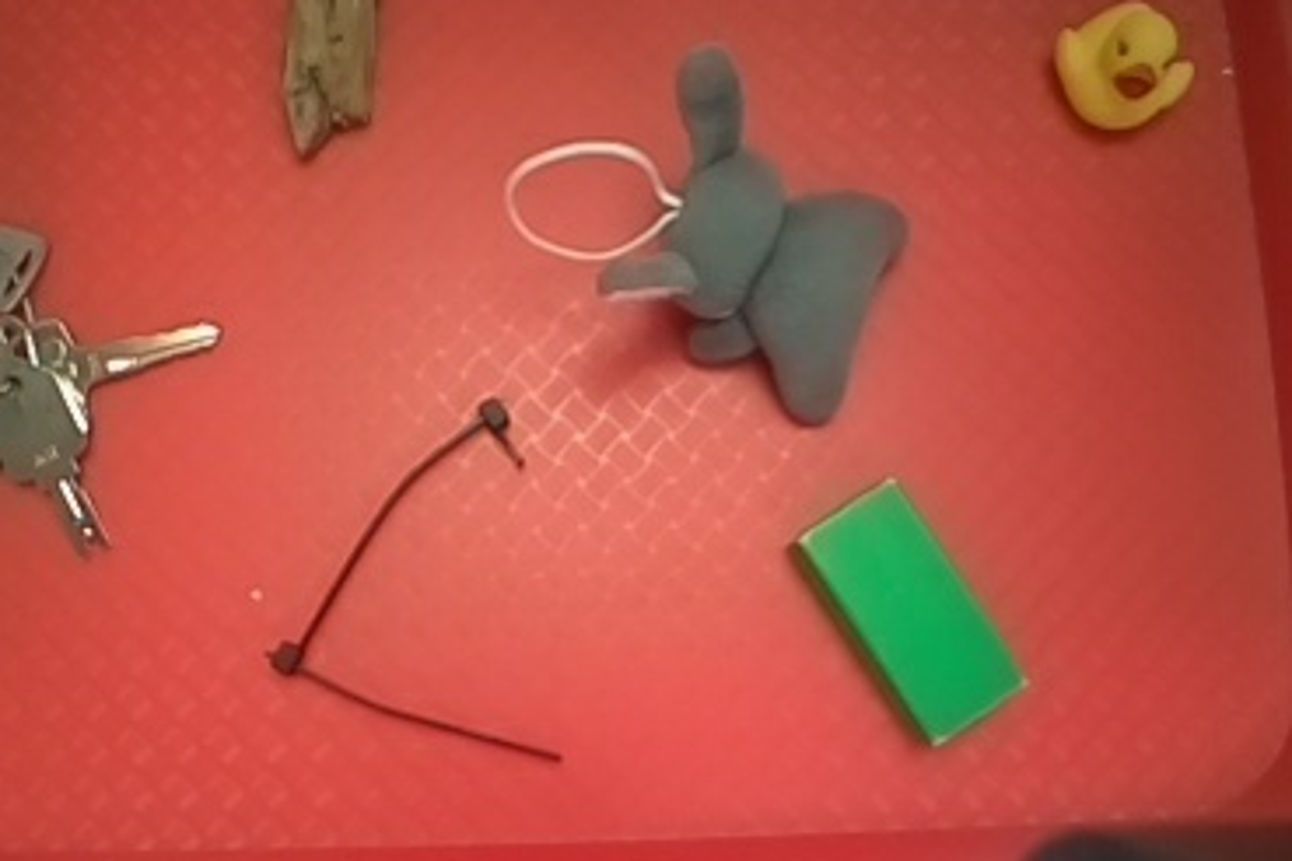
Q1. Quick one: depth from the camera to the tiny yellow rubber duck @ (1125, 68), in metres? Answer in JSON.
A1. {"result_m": 0.300}

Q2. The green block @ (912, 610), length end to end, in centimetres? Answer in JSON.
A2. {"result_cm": 6.3}

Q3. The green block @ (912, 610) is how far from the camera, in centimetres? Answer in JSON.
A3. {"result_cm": 28.7}

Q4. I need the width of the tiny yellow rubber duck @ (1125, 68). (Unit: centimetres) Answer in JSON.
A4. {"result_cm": 3.3}

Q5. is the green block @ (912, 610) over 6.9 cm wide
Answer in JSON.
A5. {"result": false}

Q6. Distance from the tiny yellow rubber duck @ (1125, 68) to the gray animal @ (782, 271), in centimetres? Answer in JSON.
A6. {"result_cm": 12.1}

